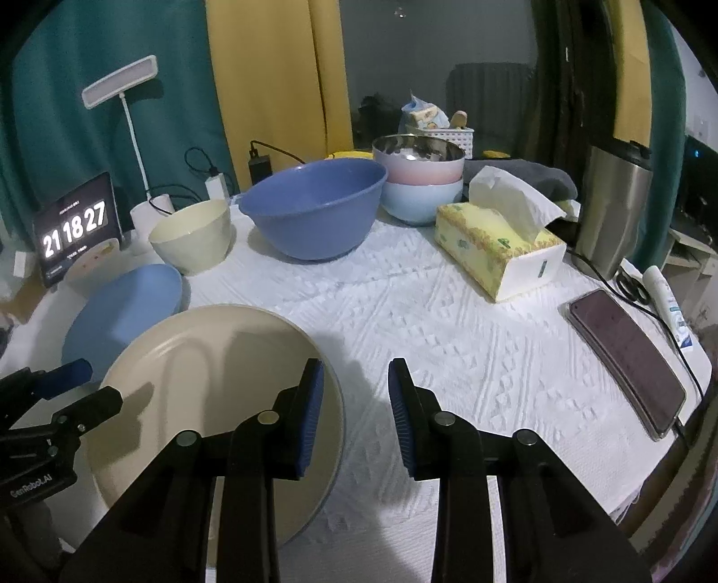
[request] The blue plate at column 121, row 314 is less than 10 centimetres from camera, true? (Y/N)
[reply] N.
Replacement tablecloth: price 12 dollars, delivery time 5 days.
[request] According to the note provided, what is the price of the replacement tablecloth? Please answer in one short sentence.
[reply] The replacement tablecloth costs 12 dollars.
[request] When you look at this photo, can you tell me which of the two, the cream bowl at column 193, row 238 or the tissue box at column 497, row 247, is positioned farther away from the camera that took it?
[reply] The cream bowl.
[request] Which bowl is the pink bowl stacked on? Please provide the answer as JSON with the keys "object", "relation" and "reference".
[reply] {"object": "pink bowl", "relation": "on", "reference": "light blue bowl"}
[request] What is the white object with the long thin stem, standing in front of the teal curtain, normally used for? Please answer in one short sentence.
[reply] It is a lamp, which is normally used to provide light.
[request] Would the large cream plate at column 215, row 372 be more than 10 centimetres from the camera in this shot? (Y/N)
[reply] Y.
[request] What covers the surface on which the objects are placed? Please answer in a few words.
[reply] A white textured tablecloth
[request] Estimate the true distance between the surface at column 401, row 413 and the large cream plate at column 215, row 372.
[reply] Roughly 16.3 centimetres.
